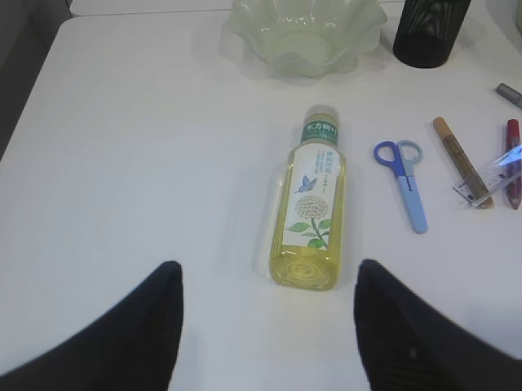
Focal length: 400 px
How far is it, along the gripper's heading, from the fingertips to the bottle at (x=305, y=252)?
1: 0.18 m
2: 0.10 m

1

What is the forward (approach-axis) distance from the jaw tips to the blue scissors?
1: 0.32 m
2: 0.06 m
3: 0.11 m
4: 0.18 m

1

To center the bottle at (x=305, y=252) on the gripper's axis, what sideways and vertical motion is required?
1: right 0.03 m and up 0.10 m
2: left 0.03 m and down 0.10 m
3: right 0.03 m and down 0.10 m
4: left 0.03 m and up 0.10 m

3

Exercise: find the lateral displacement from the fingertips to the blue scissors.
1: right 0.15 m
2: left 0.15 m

1

